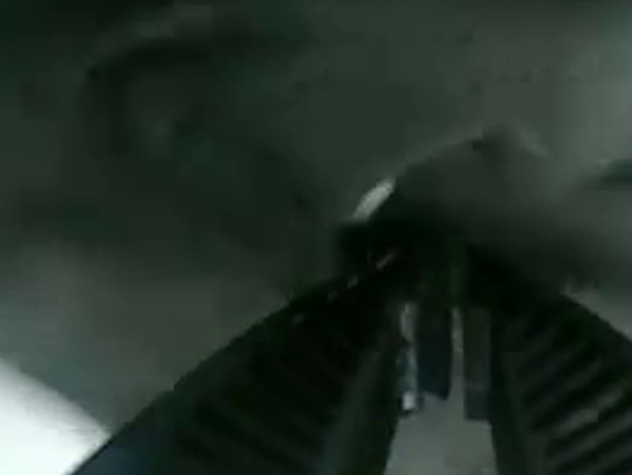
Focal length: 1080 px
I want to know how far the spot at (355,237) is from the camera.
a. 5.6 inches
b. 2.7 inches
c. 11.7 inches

a. 5.6 inches

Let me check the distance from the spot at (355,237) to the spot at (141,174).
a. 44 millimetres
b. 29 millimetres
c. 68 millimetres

b. 29 millimetres

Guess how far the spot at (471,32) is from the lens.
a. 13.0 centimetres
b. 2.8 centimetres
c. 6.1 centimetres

a. 13.0 centimetres

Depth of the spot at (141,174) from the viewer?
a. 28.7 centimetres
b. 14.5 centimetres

b. 14.5 centimetres

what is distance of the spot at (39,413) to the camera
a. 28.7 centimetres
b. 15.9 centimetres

b. 15.9 centimetres

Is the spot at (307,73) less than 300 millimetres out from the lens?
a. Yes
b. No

a. Yes

